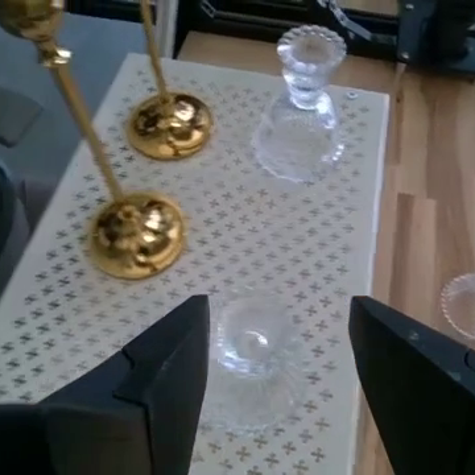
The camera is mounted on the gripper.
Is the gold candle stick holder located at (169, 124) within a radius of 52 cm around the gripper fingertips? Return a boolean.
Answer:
True
